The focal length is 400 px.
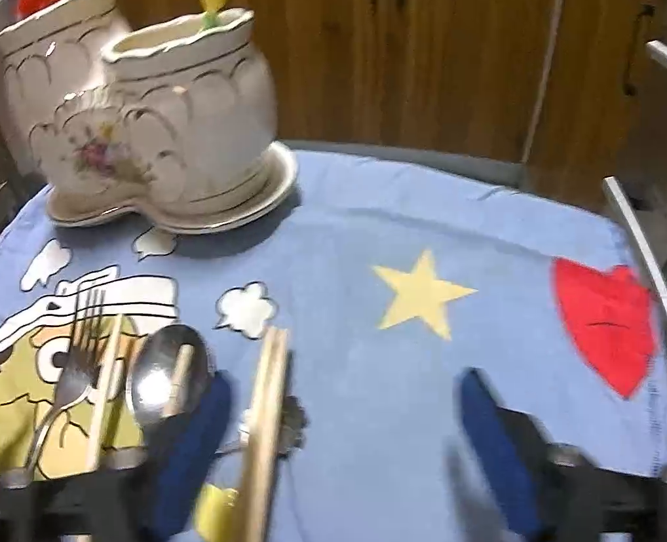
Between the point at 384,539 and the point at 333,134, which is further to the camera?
the point at 333,134

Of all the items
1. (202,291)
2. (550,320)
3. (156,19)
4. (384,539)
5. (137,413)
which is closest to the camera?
(384,539)

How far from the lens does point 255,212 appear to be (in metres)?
0.213

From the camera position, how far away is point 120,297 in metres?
0.201

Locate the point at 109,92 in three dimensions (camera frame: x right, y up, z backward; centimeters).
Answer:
(-11.3, 9.0, -16.6)

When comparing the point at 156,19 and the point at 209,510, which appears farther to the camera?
the point at 156,19

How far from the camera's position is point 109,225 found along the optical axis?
0.240 metres

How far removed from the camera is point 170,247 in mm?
225

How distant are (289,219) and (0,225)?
1.537ft

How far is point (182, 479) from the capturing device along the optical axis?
75 mm

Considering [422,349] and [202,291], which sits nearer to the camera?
[422,349]

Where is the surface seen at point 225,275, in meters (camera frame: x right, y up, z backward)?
(-0.057, -0.002, -0.209)

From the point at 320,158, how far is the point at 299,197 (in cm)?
5.0

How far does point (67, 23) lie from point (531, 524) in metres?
0.266

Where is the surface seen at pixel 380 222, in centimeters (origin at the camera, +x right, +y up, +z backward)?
(2.6, 2.7, -22.6)

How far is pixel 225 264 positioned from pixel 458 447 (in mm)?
148

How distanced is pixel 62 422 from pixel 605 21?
0.842 meters

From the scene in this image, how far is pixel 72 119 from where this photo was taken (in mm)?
173

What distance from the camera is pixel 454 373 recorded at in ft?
0.539

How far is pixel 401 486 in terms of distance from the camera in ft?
0.433

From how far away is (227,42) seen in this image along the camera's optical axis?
0.519 ft

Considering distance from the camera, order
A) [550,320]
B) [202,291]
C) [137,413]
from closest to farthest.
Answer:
[137,413], [550,320], [202,291]

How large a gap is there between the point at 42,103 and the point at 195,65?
9.6 cm
